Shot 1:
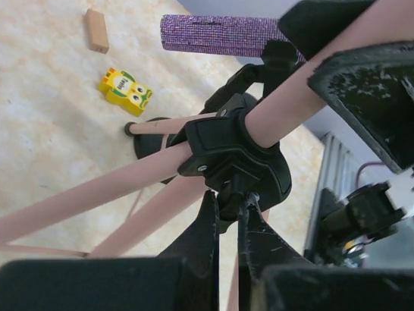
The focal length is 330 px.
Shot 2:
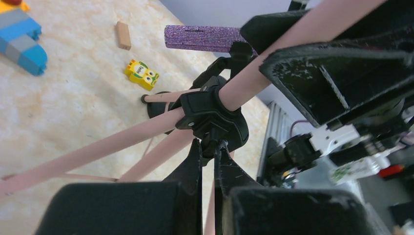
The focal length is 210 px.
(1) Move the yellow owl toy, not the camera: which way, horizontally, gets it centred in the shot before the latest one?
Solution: Right.
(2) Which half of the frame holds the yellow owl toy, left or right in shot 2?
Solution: Left.
